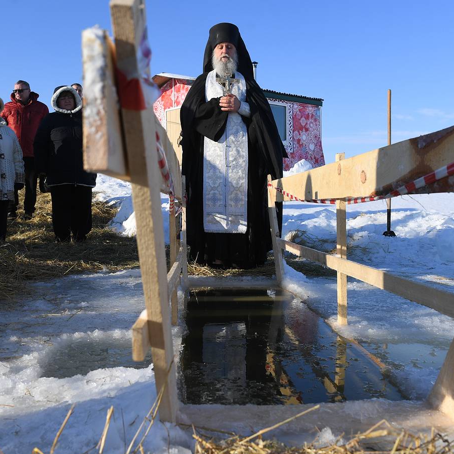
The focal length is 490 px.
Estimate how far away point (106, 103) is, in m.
0.938
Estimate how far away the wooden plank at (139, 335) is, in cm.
121.9
